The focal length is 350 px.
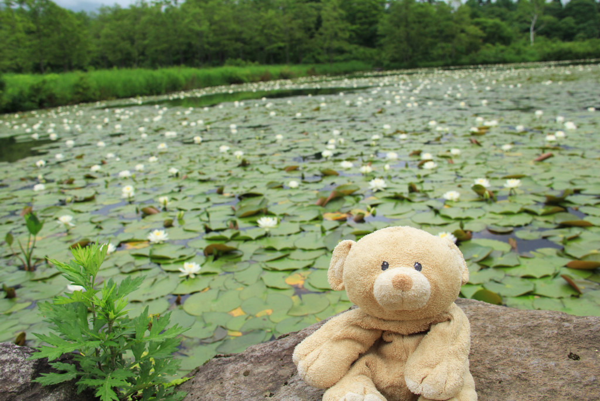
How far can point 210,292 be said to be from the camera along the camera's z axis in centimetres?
174

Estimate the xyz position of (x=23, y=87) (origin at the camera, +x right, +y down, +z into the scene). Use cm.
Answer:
(-909, -371, 1145)

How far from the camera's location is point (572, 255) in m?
1.76

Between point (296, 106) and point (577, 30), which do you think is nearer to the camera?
point (296, 106)

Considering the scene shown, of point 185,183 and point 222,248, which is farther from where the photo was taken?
point 185,183

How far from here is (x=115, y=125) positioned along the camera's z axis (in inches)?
252

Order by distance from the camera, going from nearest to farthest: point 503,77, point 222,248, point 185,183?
1. point 222,248
2. point 185,183
3. point 503,77

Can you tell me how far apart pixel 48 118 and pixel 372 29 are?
38249mm

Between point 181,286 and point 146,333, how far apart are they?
34cm

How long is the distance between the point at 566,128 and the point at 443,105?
3036mm

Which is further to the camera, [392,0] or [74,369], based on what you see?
[392,0]

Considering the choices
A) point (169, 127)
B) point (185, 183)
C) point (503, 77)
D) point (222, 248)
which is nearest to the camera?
point (222, 248)

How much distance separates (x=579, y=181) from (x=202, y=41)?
3056 cm

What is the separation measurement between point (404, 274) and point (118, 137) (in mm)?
6242

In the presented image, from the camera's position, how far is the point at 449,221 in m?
2.23

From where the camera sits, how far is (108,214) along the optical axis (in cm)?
272

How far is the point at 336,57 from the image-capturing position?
34219 millimetres

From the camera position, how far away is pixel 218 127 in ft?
20.5

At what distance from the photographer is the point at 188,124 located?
6.67 meters

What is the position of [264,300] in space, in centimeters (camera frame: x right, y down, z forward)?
(-17, 48, 167)

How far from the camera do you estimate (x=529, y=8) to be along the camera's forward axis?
36.8m

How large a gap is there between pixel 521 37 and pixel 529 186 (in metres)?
45.0

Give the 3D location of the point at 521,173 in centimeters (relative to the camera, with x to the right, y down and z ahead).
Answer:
(187, -23, 294)
